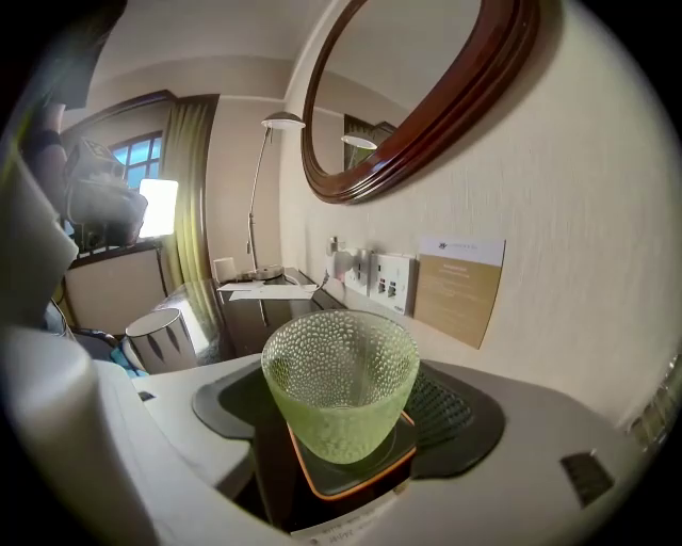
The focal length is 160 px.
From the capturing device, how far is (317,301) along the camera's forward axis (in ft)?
1.401

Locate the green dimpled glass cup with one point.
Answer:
[341, 384]

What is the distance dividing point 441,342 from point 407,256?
0.419 feet

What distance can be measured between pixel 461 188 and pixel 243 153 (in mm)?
1559

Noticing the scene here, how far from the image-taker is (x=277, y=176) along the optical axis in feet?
3.819

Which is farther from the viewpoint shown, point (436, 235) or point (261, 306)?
point (261, 306)

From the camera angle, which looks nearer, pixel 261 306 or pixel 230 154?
pixel 261 306

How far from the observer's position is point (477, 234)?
13.4cm

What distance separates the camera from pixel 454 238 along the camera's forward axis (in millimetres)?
158

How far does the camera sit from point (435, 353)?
0.630 ft

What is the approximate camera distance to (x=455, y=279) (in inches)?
6.41

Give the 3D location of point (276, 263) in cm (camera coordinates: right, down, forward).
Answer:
(-59.7, -11.1, 133.1)

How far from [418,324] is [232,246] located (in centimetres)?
138.6

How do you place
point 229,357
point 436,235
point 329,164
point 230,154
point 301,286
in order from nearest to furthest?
point 436,235, point 229,357, point 329,164, point 301,286, point 230,154

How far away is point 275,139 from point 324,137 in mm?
1122

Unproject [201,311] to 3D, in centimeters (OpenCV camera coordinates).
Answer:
(-37.3, 9.2, 33.1)

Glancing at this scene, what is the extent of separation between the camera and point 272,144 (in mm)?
1063

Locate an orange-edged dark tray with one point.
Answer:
[356,477]

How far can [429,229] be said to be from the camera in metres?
0.184
